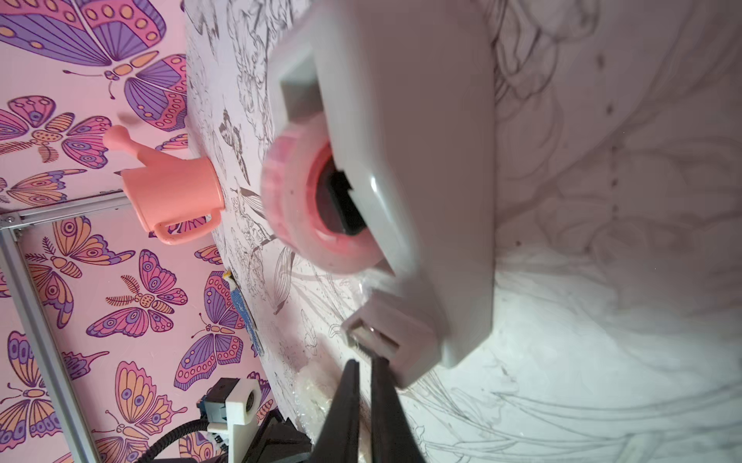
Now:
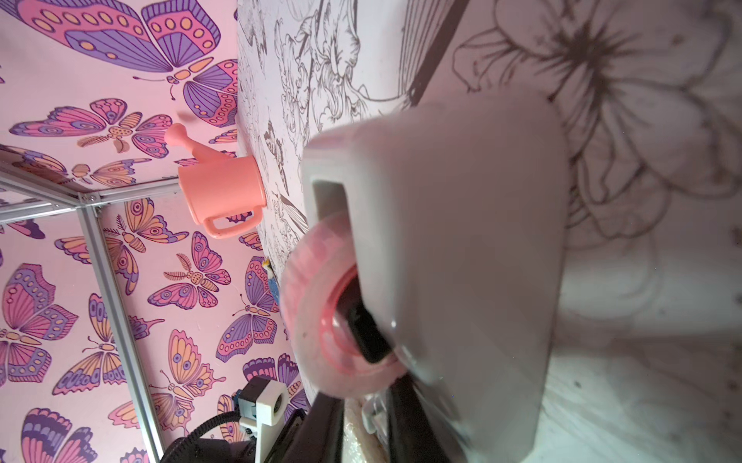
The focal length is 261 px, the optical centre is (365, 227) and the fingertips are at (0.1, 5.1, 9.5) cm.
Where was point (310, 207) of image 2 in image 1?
[282, 115]
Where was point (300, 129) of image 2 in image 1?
[258, 107]
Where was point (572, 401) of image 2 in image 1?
[515, 262]
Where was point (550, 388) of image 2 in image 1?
[499, 260]
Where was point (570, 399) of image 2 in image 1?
[514, 261]
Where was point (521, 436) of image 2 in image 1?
[481, 320]
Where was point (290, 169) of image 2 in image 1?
[250, 154]
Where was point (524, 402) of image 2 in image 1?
[482, 283]
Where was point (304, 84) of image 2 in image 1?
[260, 56]
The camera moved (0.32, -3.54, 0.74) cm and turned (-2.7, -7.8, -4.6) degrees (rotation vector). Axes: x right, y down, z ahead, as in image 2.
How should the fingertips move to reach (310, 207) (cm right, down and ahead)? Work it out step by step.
In image 1: (282, 115)
Lens distortion: small
Without the rotation = (282, 115) rotated by (2.7, 7.8, 4.6) degrees = (328, 99)
Shift in y = 99 - 207 = -108 px
Pixels from centre = 99 - 227 = -128 px
Depth = (focal length * move down - pixels from centre * move ahead) / shift = (261 * (-3.54) - (-128) * 0.74) / (-108) = (-923.94 - (-94.72)) / (-108) = -829.22 / (-108) = 7.7 cm
Right of the camera = (x - centre x) * depth / focal length = (310 - 365) * 7.7 / 261 = -1.6 cm
Down from the camera = (y - centre y) * depth / focal length = (207 - 227) * 7.7 / 261 = -0.6 cm
From the fingertips = (right, down, depth) - fingertips = (-1.6, -0.6, 7.7) - (0.1, 5.1, 9.5) = (-1.7, -5.7, -1.8) cm
Would the fingertips close on that exact spot? no
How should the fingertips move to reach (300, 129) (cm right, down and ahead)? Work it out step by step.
In image 1: (258, 107)
Lens distortion: small
Without the rotation = (258, 107) rotated by (2.7, 7.8, 4.6) degrees = (306, 91)
Shift in y = 91 - 129 = -38 px
Pixels from centre = 91 - 227 = -136 px
Depth = (focal length * move down - pixels from centre * move ahead) / shift = (261 * (-3.54) - (-136) * 0.74) / (-38) = (-923.94 - (-100.64)) / (-38) = -823.3 / (-38) = 21.7 cm
Right of the camera ≈ -5.4 cm
Down from the camera ≈ -7.6 cm
From the fingertips = (right, down, depth) - fingertips = (-5.4, -7.6, 21.7) - (0.1, 5.1, 9.5) = (-5.5, -12.7, 12.2) cm
Would the fingertips close on that exact spot? no
